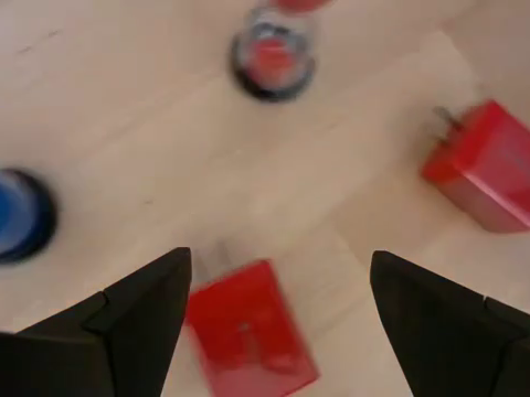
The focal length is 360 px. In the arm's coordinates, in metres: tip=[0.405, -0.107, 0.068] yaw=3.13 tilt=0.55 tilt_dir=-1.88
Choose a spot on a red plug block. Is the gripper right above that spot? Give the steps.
Red plug block: pixel (494, 169)
Where the gripper would land: (250, 264)
Gap right in the picture ≈ 0.120 m
Gap up in the picture ≈ 0.046 m
Picture right, in the arm's axes = (cos(yaw), sin(yaw)) = (cos(3.13), sin(3.13)) = (-1.000, 0.012)
Picture up, in the arm's axes = (-sin(yaw), cos(yaw)) = (-0.012, -1.000)
Move = gap right × picture right + gap up × picture up = 0.120 × (-1.000, 0.012) + 0.046 × (-0.012, -1.000) = (-0.121, -0.045) m
Target = tip + move = (0.405, -0.107) + (-0.121, -0.045) = (0.284, -0.152) m
Length of the move = √((-0.121)² + (-0.045)²) = 0.129 m
Lined up (within 0.02 m)? 0.129 ≥ 0.02, so no
